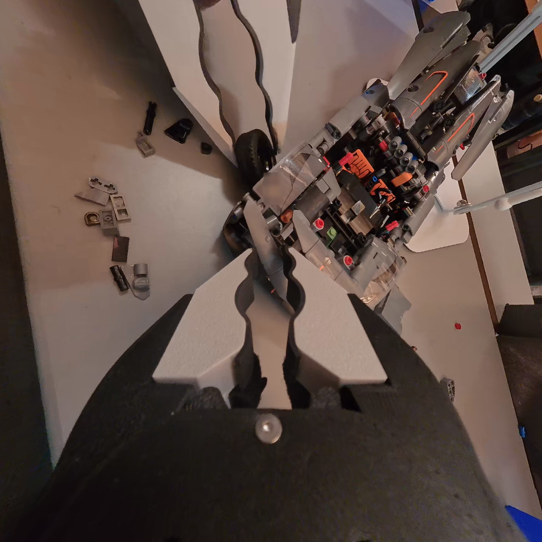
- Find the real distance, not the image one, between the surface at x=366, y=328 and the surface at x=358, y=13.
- 16.7 inches
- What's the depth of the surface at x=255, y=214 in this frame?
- 5.5 inches
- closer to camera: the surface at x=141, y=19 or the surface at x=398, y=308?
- The surface at x=141, y=19
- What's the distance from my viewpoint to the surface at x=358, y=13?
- 11.7 inches
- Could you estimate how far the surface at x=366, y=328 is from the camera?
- 3.1 inches
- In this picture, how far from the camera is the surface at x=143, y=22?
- 4.4 inches
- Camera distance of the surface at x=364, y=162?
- 7.8 inches
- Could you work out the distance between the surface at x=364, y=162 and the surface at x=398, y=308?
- 6.0 inches
